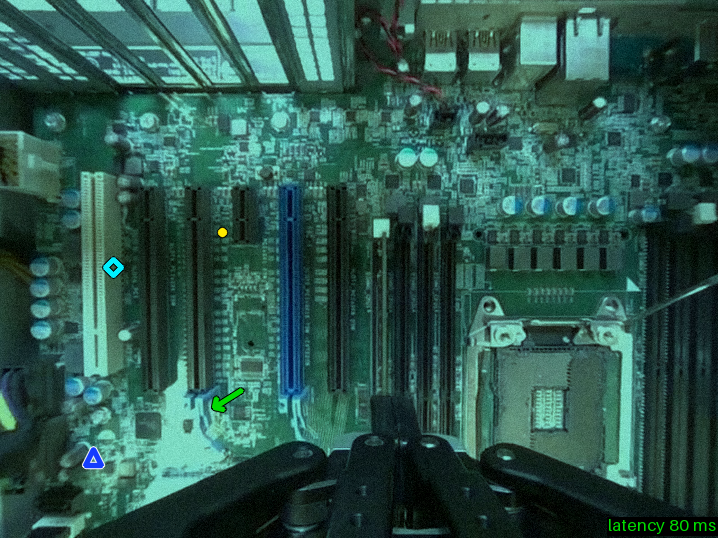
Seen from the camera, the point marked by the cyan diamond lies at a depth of 19.0 centimetres.
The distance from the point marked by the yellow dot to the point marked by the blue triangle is 11.9 centimetres.
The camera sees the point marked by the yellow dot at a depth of 19.8 centimetres.
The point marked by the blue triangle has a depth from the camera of 20.0 centimetres.
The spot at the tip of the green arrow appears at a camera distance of 20.0 centimetres.
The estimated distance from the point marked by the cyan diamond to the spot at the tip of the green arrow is 7.6 centimetres.
